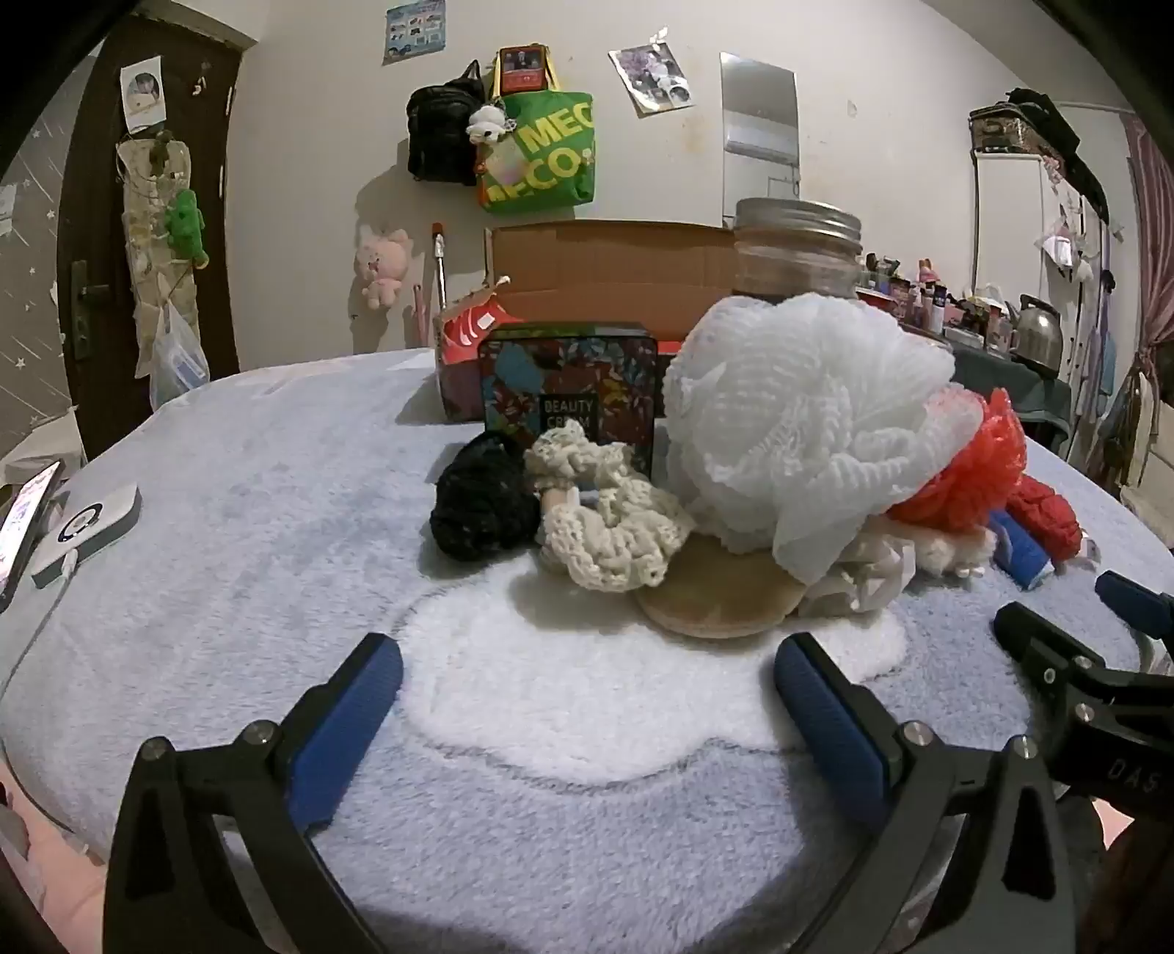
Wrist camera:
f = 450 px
Comparing the black scrunchie located at (x=479, y=506) with the open cardboard box, the nearer to the camera is the black scrunchie.
To fit around the black scrunchie located at (x=479, y=506), the fingers should spread 3.4 cm.
The distance from the cream crochet scrunchie located at (x=608, y=514) to the round tan puff located at (x=718, y=586) is 3.7 cm.
Measured from the camera, the round tan puff is 11.6 cm away.
Of the cream crochet scrunchie located at (x=608, y=514) and the floral tin, the one farther from the camera is the floral tin.
Between the fleece-covered table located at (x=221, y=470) and the large lidded jar, the one lying at greater depth is the fleece-covered table.
